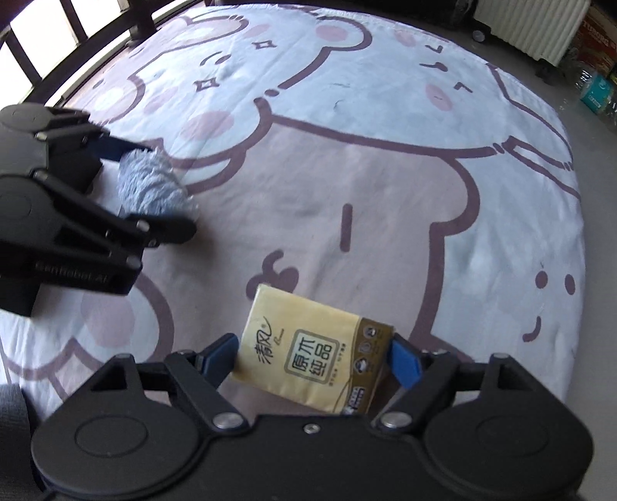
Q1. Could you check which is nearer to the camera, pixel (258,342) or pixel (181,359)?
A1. pixel (181,359)

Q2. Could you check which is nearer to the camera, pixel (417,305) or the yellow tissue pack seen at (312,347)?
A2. the yellow tissue pack seen at (312,347)

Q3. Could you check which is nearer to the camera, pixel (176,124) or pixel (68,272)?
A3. pixel (68,272)

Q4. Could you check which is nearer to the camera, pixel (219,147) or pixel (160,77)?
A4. pixel (219,147)

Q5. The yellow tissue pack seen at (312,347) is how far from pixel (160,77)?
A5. 35.7 cm

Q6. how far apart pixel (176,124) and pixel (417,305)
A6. 25.5 cm

